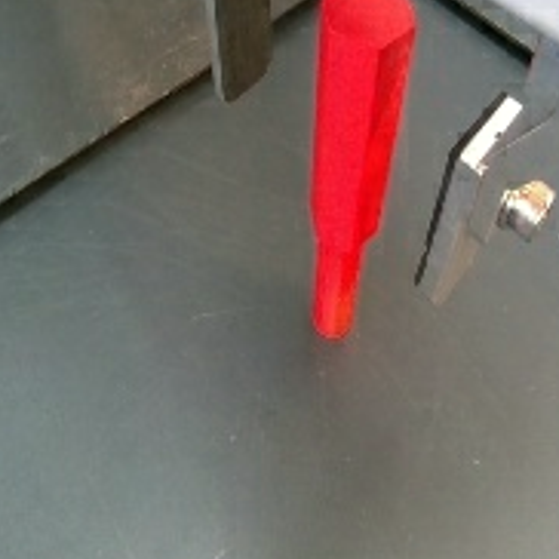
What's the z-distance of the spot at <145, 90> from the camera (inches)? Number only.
9.0

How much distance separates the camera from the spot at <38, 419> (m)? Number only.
0.171

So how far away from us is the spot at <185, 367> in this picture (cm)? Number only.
17.9

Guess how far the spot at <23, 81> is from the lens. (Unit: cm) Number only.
20.4

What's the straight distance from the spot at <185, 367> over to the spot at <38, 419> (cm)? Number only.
5.1

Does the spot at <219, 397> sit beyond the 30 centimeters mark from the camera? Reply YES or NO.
NO

